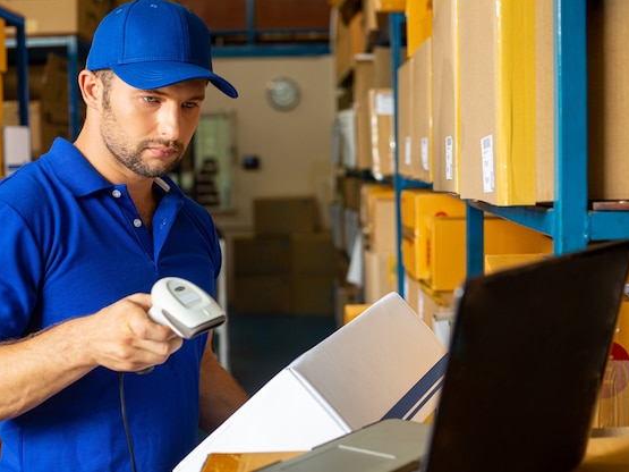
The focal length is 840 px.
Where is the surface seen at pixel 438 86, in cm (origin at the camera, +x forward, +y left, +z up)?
(201, -30, 36)

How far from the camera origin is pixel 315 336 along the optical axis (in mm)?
6794

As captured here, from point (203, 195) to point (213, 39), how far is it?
62.4 inches

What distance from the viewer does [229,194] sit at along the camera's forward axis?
28.5ft

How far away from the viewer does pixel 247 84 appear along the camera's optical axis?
28.4 ft

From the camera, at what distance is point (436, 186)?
211 centimetres

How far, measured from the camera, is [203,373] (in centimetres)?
194

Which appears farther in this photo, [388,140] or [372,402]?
[388,140]

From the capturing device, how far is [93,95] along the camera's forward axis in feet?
5.60

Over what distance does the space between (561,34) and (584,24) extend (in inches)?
1.2

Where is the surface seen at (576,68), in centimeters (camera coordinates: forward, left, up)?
(112, -35, 22)

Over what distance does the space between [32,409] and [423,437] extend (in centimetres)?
80

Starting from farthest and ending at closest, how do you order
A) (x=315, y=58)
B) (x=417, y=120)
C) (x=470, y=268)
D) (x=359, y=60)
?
(x=315, y=58) → (x=359, y=60) → (x=417, y=120) → (x=470, y=268)

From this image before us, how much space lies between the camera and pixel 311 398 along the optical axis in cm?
108

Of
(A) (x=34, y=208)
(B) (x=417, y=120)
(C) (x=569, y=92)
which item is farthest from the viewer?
(B) (x=417, y=120)

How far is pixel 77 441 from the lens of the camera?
1.51m

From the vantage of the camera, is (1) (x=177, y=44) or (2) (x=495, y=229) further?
(2) (x=495, y=229)

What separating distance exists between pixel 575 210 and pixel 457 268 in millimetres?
1288

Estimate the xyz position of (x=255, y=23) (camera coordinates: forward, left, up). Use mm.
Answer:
(8172, 575, 2073)

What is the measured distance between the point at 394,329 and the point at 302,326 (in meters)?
6.07

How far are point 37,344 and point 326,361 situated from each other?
1.67 feet

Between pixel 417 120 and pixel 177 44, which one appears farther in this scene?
pixel 417 120

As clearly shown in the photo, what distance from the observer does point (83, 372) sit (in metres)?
1.35
